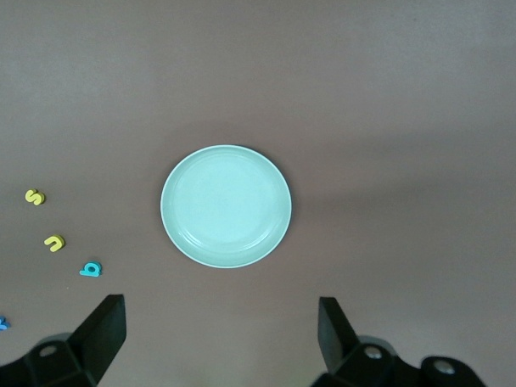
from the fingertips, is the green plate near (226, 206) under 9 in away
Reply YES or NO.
NO

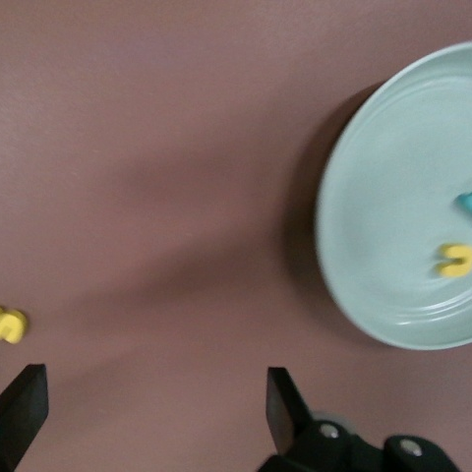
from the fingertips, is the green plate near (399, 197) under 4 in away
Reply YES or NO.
NO

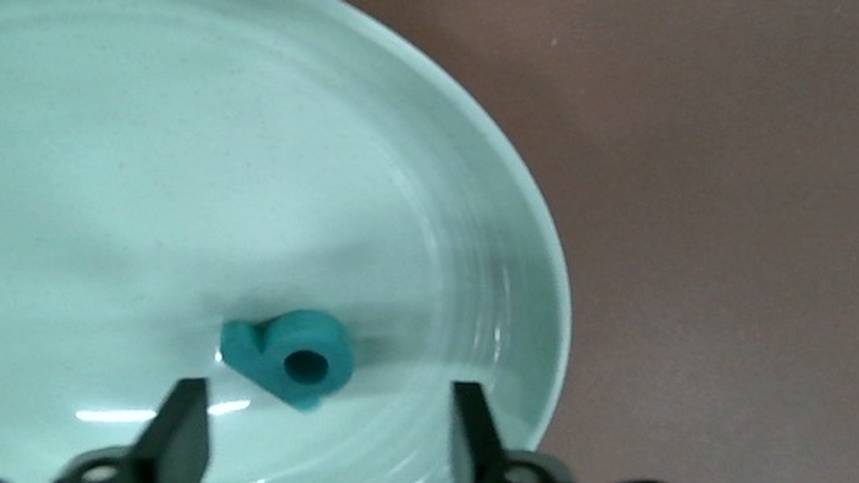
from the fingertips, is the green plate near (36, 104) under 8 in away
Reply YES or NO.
YES

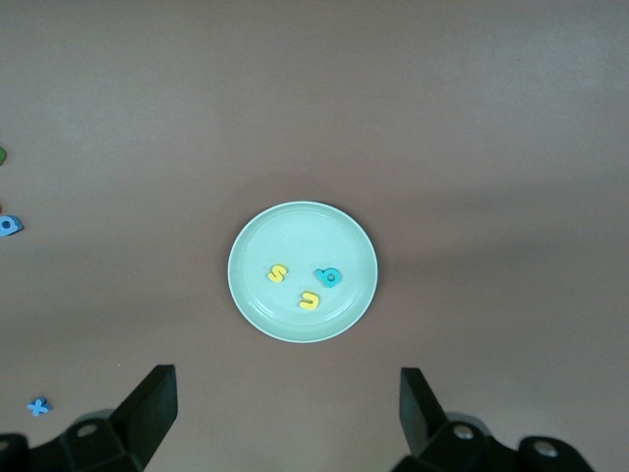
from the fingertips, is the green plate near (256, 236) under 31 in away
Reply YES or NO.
YES

